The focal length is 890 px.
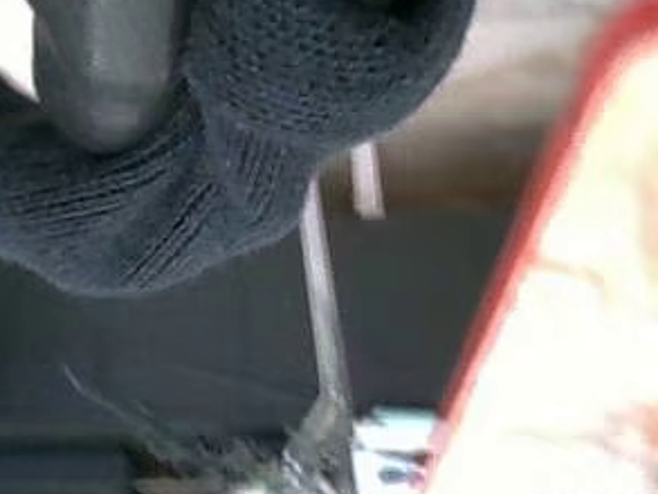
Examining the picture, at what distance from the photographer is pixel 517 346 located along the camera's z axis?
0.459 m

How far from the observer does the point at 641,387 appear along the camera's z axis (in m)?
0.524

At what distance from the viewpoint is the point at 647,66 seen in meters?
0.243

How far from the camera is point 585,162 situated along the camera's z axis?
287mm

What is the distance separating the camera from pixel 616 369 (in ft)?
1.608

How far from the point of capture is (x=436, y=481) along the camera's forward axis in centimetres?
91.7

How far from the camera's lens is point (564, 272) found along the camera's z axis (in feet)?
1.214

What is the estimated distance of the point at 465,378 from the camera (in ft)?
1.726
